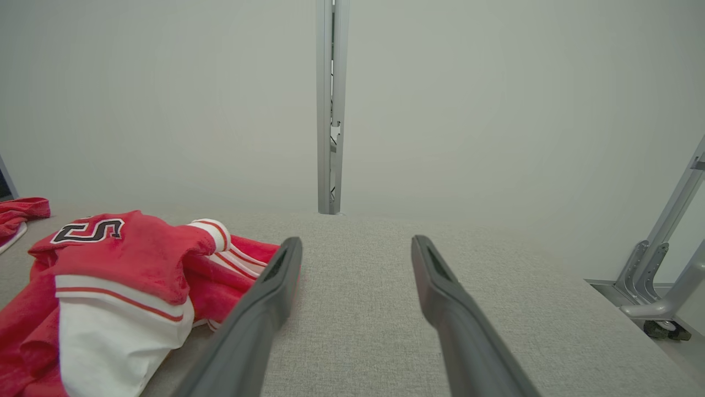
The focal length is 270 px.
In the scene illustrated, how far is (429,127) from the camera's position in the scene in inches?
28.42

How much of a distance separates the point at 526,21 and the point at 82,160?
1.264 metres

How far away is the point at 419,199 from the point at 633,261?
735 mm

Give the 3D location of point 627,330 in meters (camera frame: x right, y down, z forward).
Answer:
(0.316, 0.125, 0.294)

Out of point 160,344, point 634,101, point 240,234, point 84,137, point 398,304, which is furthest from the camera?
point 84,137

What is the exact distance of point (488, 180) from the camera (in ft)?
2.532

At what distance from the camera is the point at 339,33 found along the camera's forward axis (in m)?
0.646

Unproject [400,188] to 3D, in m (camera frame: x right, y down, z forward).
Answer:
(0.143, -0.095, 0.799)

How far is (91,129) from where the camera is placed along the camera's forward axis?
0.748 meters

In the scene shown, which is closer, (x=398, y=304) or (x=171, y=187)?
(x=398, y=304)

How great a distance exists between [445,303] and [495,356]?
18 millimetres

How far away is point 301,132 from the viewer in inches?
29.01

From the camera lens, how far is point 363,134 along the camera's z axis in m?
0.742

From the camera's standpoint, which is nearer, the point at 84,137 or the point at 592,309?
the point at 592,309

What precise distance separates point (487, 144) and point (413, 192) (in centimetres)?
23.4

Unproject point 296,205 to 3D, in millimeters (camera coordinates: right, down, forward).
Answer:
(-169, -46, 826)

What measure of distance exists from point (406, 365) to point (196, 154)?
2.599ft

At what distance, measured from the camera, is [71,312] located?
0.637 ft

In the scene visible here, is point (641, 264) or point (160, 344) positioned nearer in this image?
point (160, 344)

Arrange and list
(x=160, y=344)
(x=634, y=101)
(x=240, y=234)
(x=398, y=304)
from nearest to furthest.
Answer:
(x=160, y=344) → (x=398, y=304) → (x=240, y=234) → (x=634, y=101)

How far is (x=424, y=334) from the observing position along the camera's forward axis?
0.858 ft

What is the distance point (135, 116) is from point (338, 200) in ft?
1.989

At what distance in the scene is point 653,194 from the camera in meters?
0.752
